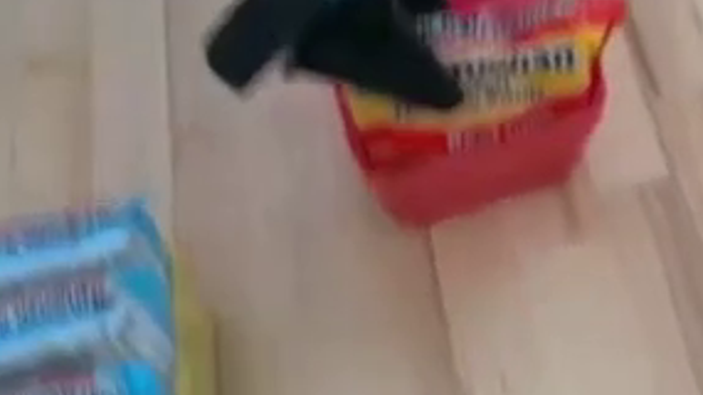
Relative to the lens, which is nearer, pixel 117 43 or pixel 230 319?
pixel 230 319

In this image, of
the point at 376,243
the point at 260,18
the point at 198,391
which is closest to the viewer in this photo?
the point at 260,18

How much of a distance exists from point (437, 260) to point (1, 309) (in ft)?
0.671

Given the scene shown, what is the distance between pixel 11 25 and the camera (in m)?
0.572

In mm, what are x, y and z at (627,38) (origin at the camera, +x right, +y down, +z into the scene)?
(166, -95, 475)

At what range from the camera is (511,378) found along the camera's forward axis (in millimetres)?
381

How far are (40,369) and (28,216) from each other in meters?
0.191

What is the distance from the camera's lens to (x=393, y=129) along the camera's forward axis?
0.364 metres

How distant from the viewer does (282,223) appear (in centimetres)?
45.4

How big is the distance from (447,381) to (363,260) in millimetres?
83

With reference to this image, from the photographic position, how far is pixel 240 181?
0.473m

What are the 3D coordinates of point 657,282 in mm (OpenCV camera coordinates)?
(157, 43, 392)

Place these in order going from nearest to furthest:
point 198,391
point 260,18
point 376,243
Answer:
point 260,18, point 198,391, point 376,243

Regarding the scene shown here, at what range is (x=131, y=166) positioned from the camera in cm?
49.3

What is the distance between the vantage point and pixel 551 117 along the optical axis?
362 mm

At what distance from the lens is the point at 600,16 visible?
1.069ft

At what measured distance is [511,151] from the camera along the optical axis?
0.381 m

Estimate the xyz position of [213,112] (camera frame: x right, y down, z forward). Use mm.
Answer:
(-80, -49, 503)

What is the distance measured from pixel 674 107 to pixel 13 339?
351mm

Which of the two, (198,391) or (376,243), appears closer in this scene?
(198,391)

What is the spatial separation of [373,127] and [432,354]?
4.63 inches

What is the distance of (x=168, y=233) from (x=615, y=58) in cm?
27.6

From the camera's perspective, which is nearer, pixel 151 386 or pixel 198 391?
pixel 151 386
